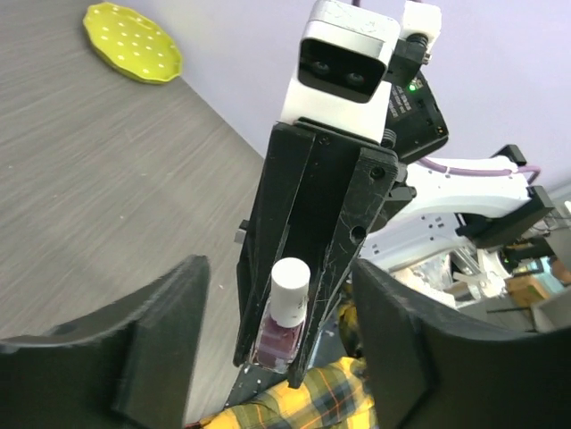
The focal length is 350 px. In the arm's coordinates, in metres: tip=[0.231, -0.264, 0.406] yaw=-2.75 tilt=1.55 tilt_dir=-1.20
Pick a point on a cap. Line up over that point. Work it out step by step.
Cap: at (290, 290)
Where the gripper would land: (278, 259)
Error right in the image ≈ 0.002 m
Error up in the image ≈ -0.015 m
Image right, in the arm's axes = (cos(yaw), sin(yaw)) = (cos(-2.75), sin(-2.75)) = (-0.924, -0.382)
Image up, in the arm's axes = (-sin(yaw), cos(yaw)) = (0.382, -0.924)
Move = error right * image right + error up * image up = 0.002 * (-0.924, -0.382) + (-0.015) * (0.382, -0.924) = (-0.008, 0.013) m
Target = tip + move = (0.231, -0.264) + (-0.008, 0.013) = (0.223, -0.251) m
Length of the move = sqrt((-0.008)^2 + 0.013^2) = 0.015 m
Lined up before moving (within 0.02 m)? 0.015 < 0.02, so yes
